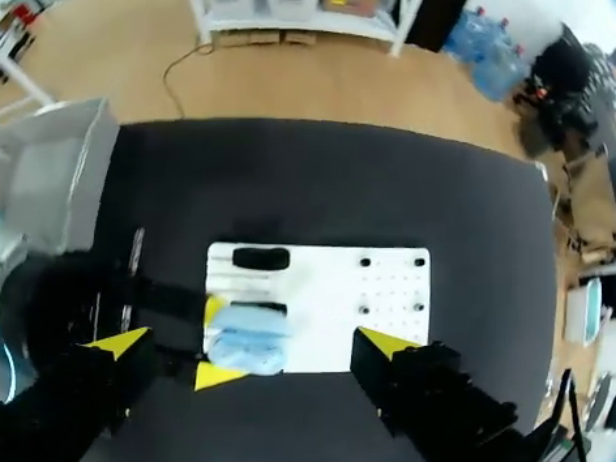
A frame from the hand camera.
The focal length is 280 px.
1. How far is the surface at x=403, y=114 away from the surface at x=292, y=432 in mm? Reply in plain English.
A string stretched from the surface at x=403, y=114 to the surface at x=292, y=432 would measure 1449 millimeters.
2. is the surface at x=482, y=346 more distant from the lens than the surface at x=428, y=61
no
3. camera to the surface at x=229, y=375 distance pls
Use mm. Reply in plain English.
The picture puts the surface at x=229, y=375 at a depth of 161 millimeters.
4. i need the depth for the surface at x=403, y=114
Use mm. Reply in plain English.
The camera is separated from the surface at x=403, y=114 by 1316 millimeters.
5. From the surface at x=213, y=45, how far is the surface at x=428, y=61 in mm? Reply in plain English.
Going straight from the surface at x=213, y=45 to the surface at x=428, y=61 covers 1364 millimeters.
